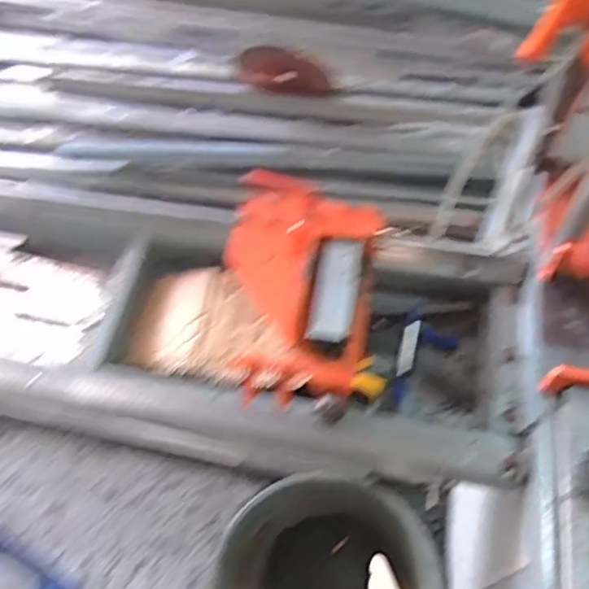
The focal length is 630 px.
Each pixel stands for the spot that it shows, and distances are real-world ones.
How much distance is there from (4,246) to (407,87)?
125.8 cm

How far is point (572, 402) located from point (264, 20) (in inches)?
68.52

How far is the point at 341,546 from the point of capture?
3.960ft

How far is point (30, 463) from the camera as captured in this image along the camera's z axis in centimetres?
144.2

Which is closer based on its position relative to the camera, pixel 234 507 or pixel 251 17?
pixel 234 507

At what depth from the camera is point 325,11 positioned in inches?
77.03

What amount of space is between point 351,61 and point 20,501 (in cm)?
156.3

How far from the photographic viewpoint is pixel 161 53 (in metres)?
1.897

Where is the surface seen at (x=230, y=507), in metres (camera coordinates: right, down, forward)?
(-0.136, 0.453, 1.344)

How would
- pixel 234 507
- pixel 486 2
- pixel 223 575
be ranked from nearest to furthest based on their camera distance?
pixel 223 575 → pixel 234 507 → pixel 486 2

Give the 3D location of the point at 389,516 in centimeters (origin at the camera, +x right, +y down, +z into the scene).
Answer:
(17.8, 41.7, 118.7)

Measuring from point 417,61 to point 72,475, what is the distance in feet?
4.848

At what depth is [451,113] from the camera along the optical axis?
166.7cm

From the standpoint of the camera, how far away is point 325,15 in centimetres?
196.0

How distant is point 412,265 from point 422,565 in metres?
0.628

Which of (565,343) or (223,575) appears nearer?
(565,343)

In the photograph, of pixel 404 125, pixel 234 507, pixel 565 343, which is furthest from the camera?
pixel 404 125

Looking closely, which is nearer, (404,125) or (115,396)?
(115,396)

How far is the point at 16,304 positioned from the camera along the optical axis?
1.675 m

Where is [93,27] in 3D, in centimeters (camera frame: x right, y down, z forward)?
(-68.2, -90.5, 213.8)

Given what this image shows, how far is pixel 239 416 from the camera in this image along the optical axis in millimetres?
766

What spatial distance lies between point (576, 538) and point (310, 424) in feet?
1.013

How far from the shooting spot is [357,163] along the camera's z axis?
1.658 metres
